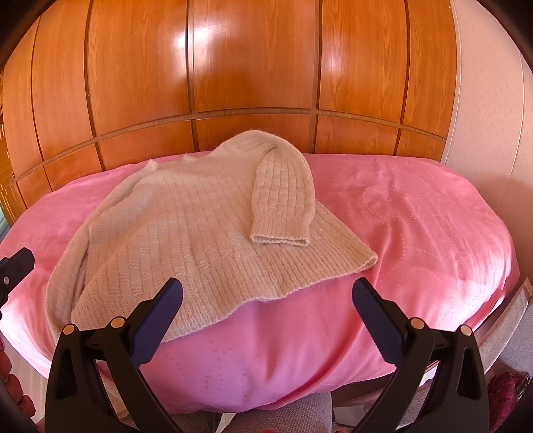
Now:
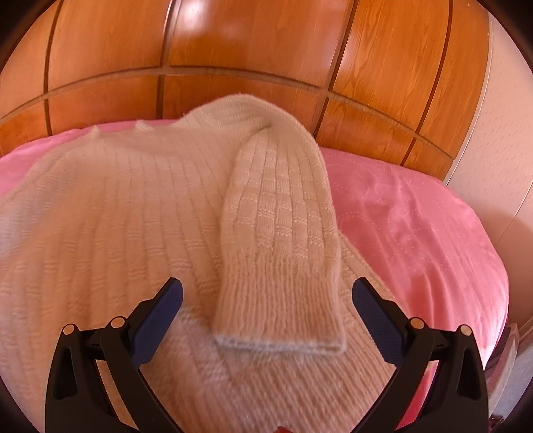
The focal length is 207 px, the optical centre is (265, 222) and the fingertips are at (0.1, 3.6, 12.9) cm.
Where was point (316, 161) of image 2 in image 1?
[303, 165]
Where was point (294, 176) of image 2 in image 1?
[291, 176]
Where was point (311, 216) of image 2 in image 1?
[299, 195]
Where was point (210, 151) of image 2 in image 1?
[239, 169]
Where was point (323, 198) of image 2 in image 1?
[307, 185]
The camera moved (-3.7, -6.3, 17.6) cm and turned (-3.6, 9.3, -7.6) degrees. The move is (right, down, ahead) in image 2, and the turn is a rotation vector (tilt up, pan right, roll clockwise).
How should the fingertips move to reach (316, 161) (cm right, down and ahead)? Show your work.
Match in image 1: (303, 165)
Lens distortion: small
Without the rotation = (303, 165) rotated by (3.6, -9.3, 7.6) degrees = (277, 155)
Parallax in x = 277 - 316 = -39 px
Pixels from centre = 277 - 265 = 12 px
Depth = (focal length × move right - pixels from centre × move ahead) / parallax = (207 × (-3.7) - 12 × 17.6) / (-39) = (-765.9 - 211.2) / (-39) = -977.1 / (-39) = 25.1 cm
Right of the camera ≈ 6.4 cm
Down from the camera ≈ -7.8 cm
Offset = (right, down, depth) - fingertips = (6.4, -7.8, 25.1) - (0.1, 3.6, 12.9) = (6.3, -11.4, 12.2) cm
If I closed now, would that point be between the fingertips? no
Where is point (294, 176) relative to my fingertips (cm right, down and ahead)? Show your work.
Match in image 1: (291, 176)
Lens distortion: small
Without the rotation = (291, 176) rotated by (3.6, -9.3, 7.6) degrees = (264, 164)
Parallax in x = 264 - 294 = -30 px
Pixels from centre = 264 - 265 = -1 px
Depth = (focal length × move right - pixels from centre × move ahead) / parallax = (207 × (-3.7) - (-1) × 17.6) / (-30) = (-765.9 - (-17.6)) / (-30) = -748.3 / (-30) = 24.9 cm
Right of the camera = (x - centre x) × depth / focal length = (294 - 265) × 24.9 / 207 = 3.5 cm
Down from the camera = (y - centre y) × depth / focal length = (176 - 222) × 24.9 / 207 = -5.5 cm
Offset = (right, down, depth) - fingertips = (3.5, -5.5, 24.9) - (0.1, 3.6, 12.9) = (3.4, -9.1, 12.0) cm
If I closed now, would that point be between the fingertips? no
